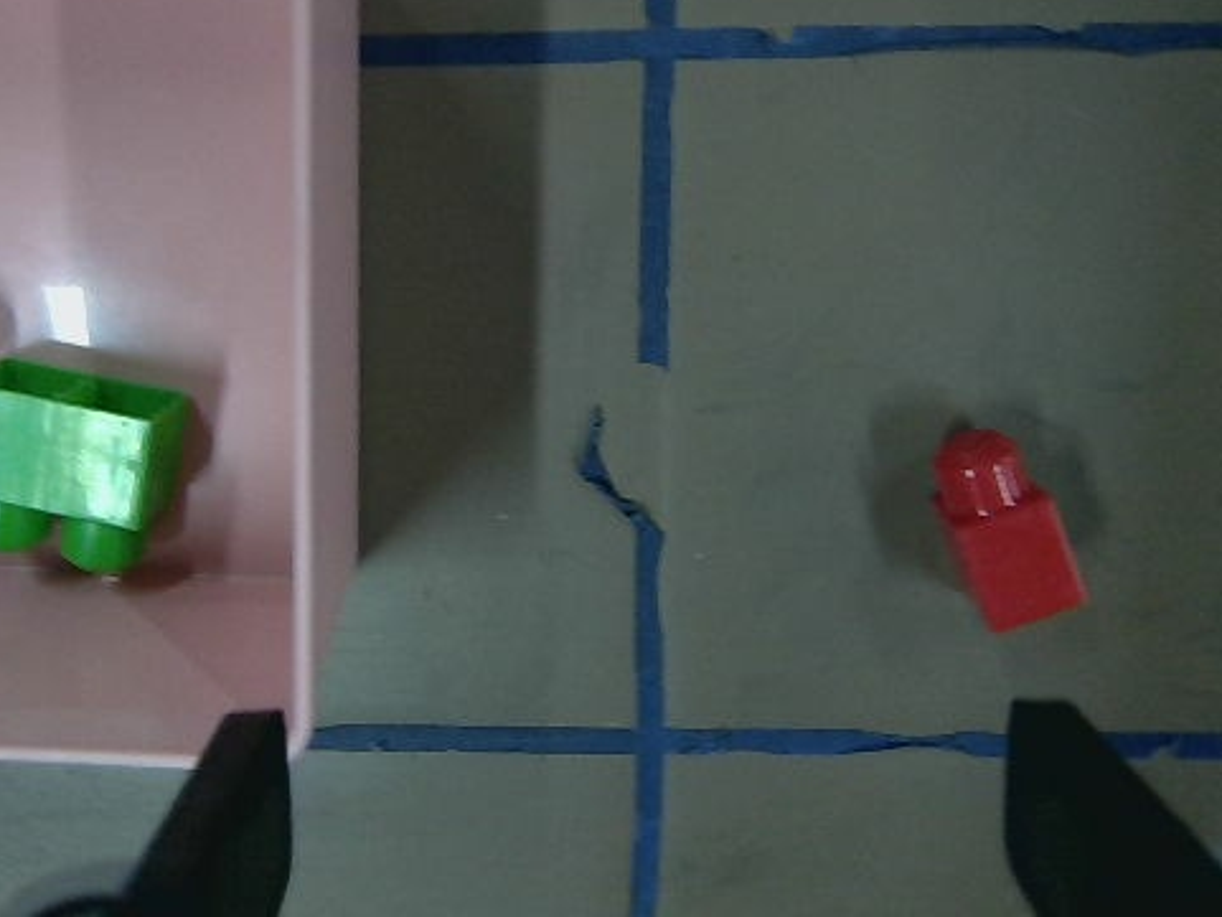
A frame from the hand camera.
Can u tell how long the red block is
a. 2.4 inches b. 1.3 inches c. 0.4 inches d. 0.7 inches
a
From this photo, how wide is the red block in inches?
1.3 inches
